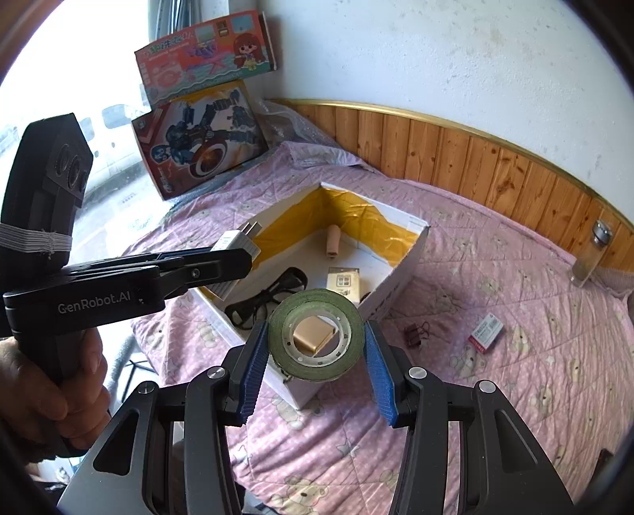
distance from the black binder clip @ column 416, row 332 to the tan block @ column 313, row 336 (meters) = 0.15
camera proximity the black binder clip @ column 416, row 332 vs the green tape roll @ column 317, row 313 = green tape roll
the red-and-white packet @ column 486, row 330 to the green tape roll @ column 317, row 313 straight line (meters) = 0.34
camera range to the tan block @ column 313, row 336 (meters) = 0.30
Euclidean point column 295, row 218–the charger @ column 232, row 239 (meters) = 0.31
